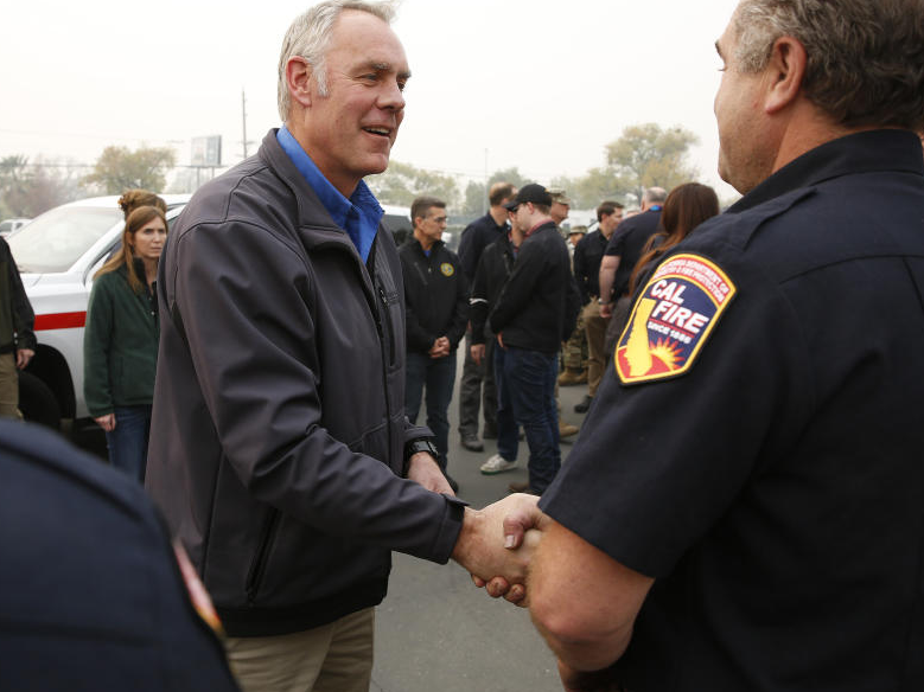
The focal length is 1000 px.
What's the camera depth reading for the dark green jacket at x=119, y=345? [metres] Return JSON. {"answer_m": 4.67}
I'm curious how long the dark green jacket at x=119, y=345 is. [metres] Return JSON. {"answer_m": 0.66}
